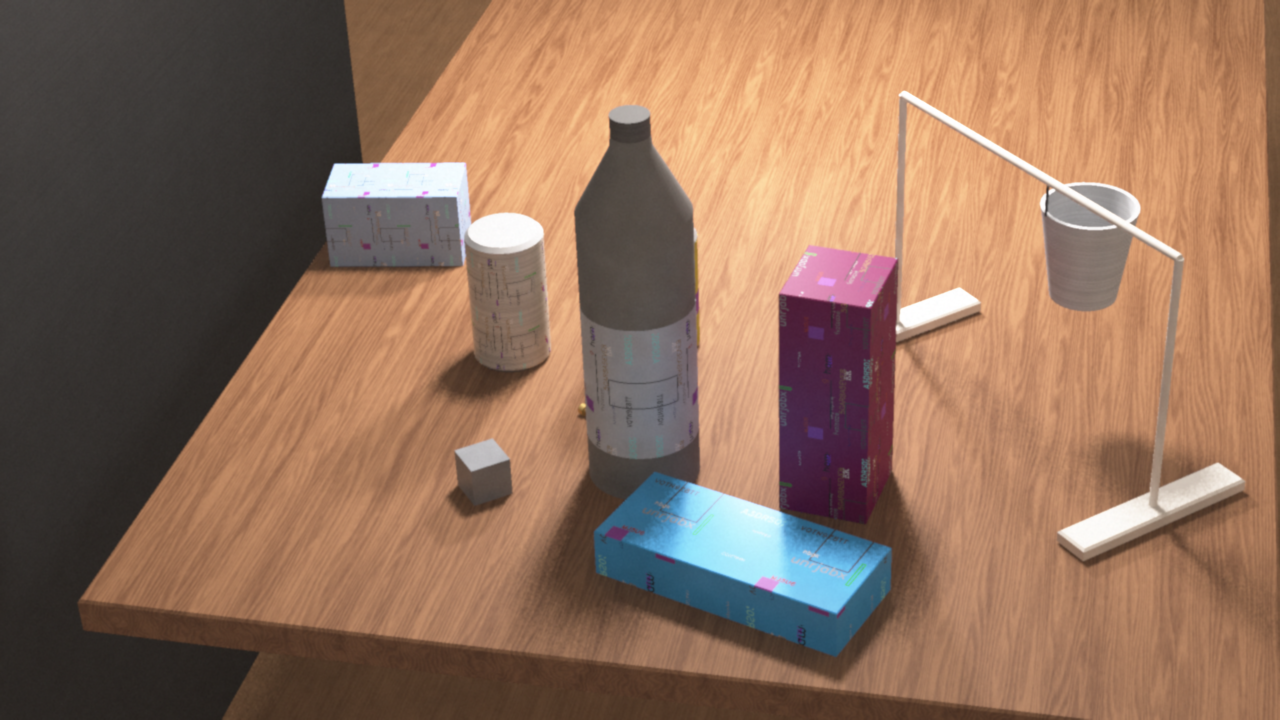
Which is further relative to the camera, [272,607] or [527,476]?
[527,476]

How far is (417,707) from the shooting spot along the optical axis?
2.735 m

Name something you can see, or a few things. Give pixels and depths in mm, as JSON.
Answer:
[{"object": "box", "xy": [396, 214], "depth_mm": 2022}]

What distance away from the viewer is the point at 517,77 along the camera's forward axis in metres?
2.386

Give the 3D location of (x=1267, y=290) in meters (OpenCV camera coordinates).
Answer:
(0.551, -0.061, 1.961)

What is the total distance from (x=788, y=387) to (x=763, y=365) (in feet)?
0.775

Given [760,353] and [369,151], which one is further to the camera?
[369,151]

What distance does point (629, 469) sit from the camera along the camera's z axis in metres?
1.715

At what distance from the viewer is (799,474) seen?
1.691 meters

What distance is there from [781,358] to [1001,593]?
234mm

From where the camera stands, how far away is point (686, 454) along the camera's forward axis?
172.5cm

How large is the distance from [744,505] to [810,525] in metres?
0.054

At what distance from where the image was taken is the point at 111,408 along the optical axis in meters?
2.348

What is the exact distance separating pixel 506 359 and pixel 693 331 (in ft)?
0.829

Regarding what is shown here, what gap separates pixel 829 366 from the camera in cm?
162.9

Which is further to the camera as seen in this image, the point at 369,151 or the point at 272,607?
the point at 369,151

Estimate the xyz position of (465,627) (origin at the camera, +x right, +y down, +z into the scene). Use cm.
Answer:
(-12.6, 19.3, 160.8)

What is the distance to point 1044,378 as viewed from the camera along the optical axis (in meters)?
1.855
